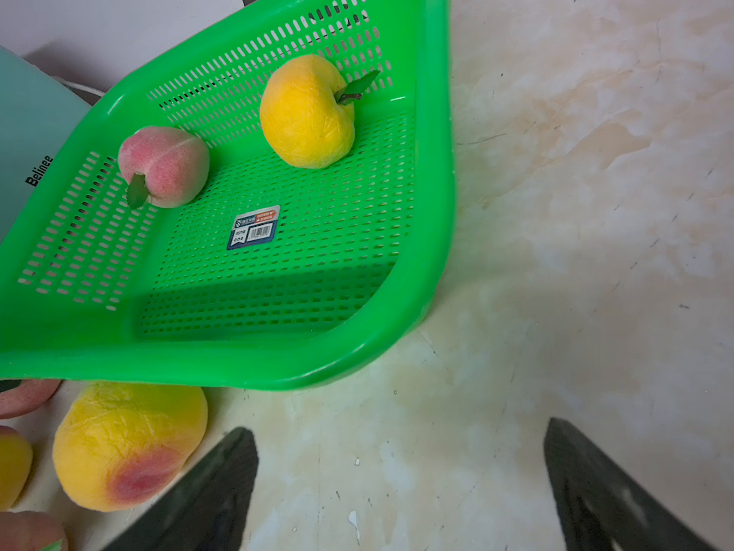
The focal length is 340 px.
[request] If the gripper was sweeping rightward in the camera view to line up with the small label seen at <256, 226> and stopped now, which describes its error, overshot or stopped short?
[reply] overshot
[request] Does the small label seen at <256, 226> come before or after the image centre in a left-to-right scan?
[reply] before
